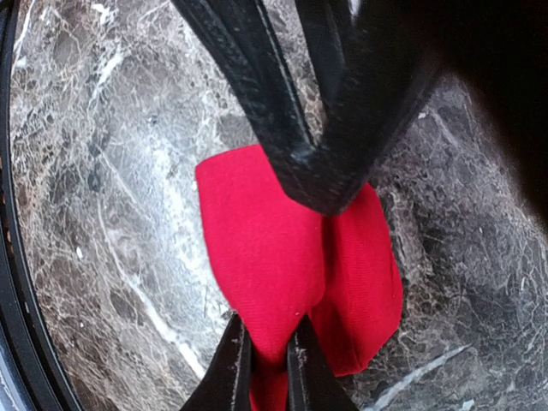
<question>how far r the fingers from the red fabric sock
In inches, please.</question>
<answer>Approximately 0.7 inches.</answer>
